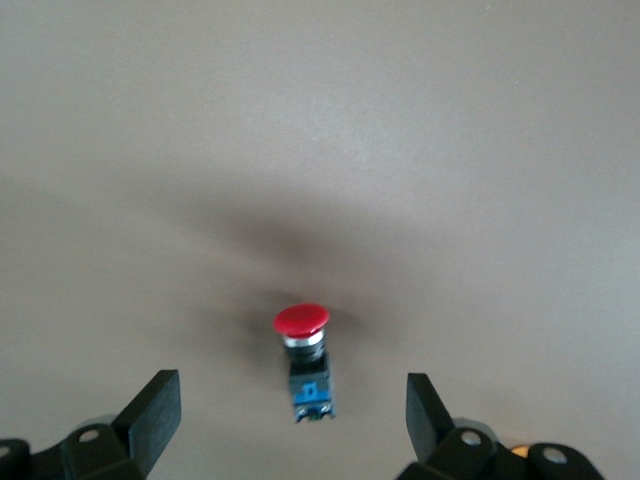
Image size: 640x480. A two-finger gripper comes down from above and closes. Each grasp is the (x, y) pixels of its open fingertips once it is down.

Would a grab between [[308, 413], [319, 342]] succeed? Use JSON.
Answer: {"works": false, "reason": "finger_hits_object"}

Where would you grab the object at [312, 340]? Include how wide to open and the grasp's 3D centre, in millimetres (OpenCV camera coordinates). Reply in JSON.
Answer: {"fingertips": [[277, 358], [341, 352]], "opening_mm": 49, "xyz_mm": [-10, 86, 291]}

